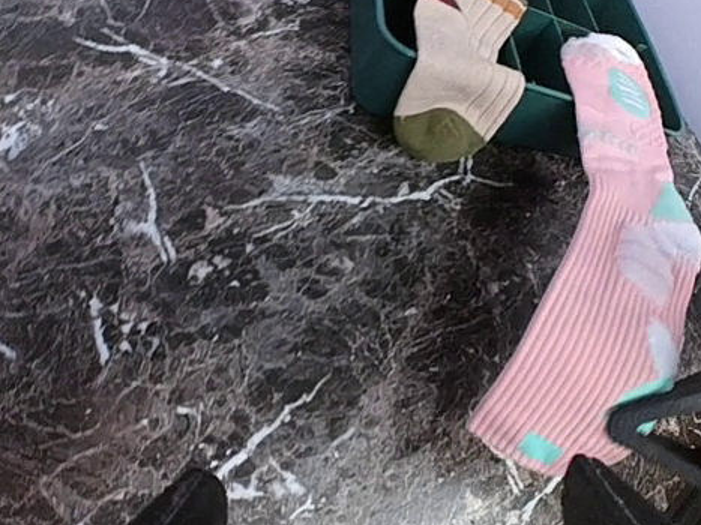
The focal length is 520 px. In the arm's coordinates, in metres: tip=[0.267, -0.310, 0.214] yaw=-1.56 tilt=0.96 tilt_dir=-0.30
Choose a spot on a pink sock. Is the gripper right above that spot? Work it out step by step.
Pink sock: at (601, 335)
Spot straight below the gripper: (250, 471)
Offset right in the image ≈ 0.152 m
Offset up in the image ≈ 0.061 m
Image right, in the arm's axes = (cos(yaw), sin(yaw)) = (cos(-1.56), sin(-1.56)) = (0.011, -1.000)
Image up, in the arm's axes = (-sin(yaw), cos(yaw)) = (1.000, 0.011)
Move = offset right * image right + offset up * image up = 0.152 * (0.011, -1.000) + 0.061 * (1.000, 0.011) = (0.063, -0.151) m
Goal = tip + move = (0.267, -0.310) + (0.063, -0.151) = (0.330, -0.461) m
Length of the move = sqrt(0.063^2 + (-0.151)^2) = 0.164 m
Lined up (within 0.02 m)? 0.164 >= 0.02, so no
